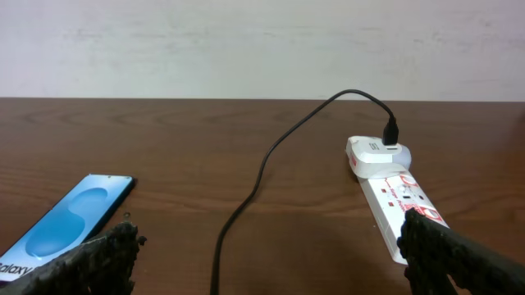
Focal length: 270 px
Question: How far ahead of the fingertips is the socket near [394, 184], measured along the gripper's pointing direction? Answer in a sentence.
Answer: The socket near [394, 184] lies ahead of the gripper tips, along the gripper axis, by 19.9 cm.

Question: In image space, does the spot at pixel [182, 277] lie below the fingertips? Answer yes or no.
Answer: Yes.

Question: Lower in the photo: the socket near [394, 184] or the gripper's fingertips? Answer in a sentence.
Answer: In the photo, the gripper's fingertips appear lower than the socket near [394, 184].

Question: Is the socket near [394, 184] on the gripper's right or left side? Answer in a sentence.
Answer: Aligning the TCP with the socket near [394, 184] requires a shift to the right.

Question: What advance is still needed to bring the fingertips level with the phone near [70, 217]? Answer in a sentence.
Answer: Looking down the gripper's axis, the fingertips are behind the phone near [70, 217] by 16.7 cm.

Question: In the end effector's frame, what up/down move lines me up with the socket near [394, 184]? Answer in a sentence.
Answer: In the gripper's frame, the vertical correction needed to align with the socket near [394, 184] is 10.2 cm down.

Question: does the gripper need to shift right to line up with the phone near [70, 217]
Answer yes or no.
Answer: No.

